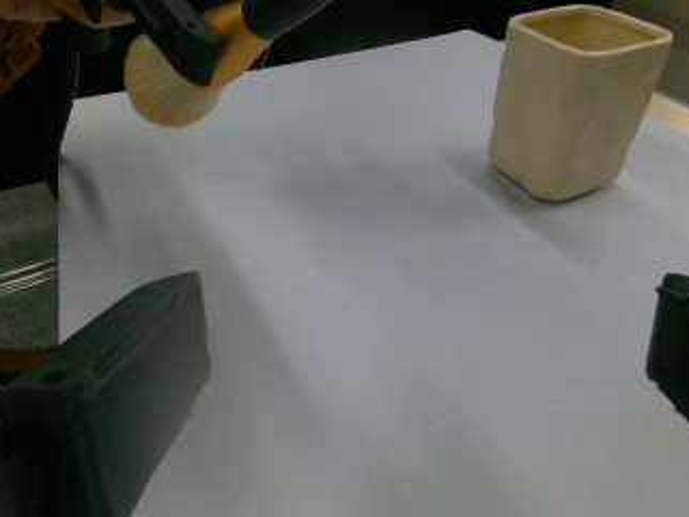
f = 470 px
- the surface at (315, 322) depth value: 10.3 in
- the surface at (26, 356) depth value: 14.6 in
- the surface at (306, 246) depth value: 12.1 in
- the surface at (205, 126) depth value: 17.3 in
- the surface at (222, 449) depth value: 8.3 in
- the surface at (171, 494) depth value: 7.8 in
